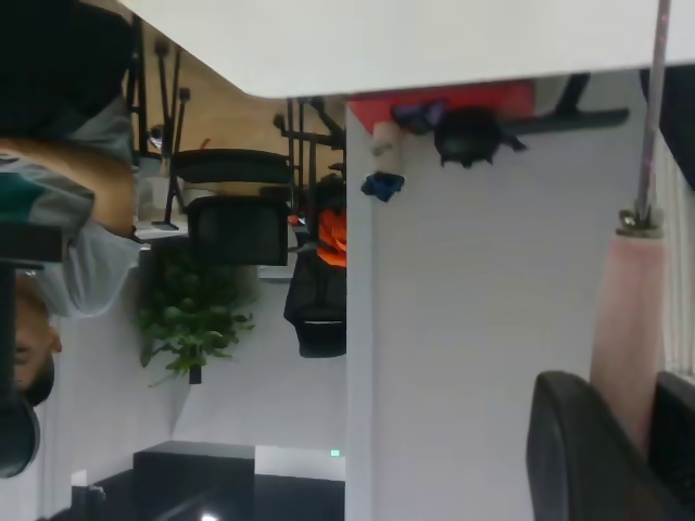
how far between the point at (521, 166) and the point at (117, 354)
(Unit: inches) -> 179.0 in
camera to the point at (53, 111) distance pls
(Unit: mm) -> 1343 mm
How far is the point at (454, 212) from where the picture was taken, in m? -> 1.539 m
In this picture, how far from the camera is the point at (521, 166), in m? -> 1.480 m
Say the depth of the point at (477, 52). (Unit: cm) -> 56.7 cm
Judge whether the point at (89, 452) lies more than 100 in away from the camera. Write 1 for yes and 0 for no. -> 1
